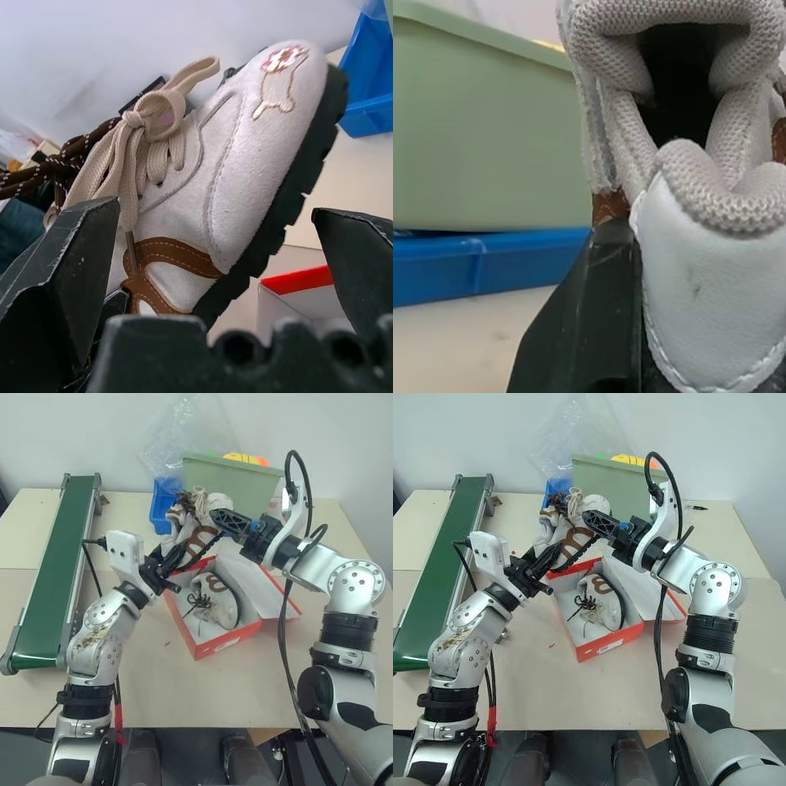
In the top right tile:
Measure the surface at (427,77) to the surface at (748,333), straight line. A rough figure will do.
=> 14 inches
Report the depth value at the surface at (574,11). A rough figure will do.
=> 3 inches
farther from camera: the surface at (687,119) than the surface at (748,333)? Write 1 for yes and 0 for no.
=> 1
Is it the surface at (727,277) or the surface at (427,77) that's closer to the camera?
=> the surface at (727,277)
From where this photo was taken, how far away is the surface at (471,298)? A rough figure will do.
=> 17 inches
